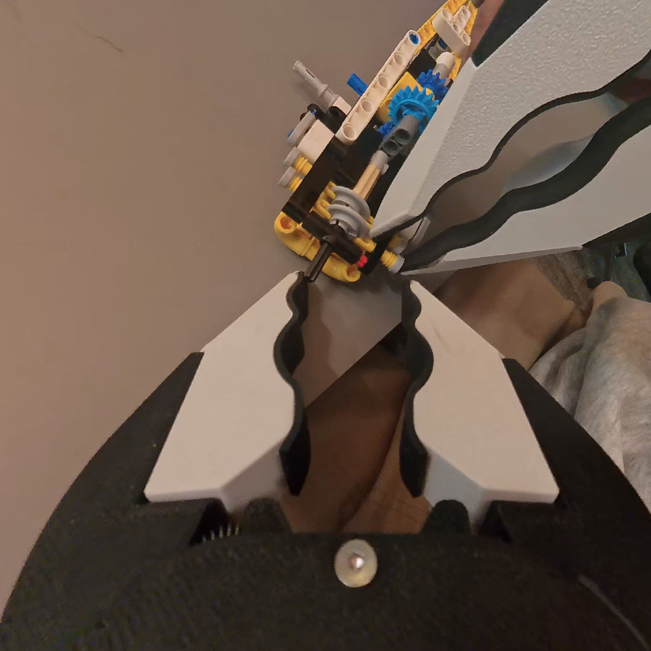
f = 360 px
The black axle at (318, 261) lies at roughly 13 cm from the camera.
The distance from the camera to point (49, 283) is 12 cm.
The camera depth at the blue gear at (411, 106) is 13 cm.
The z-distance from the camera to the grey table at (71, 166) is 13 cm.
From the look of it, the lego model at (351, 166) is 14 cm from the camera.
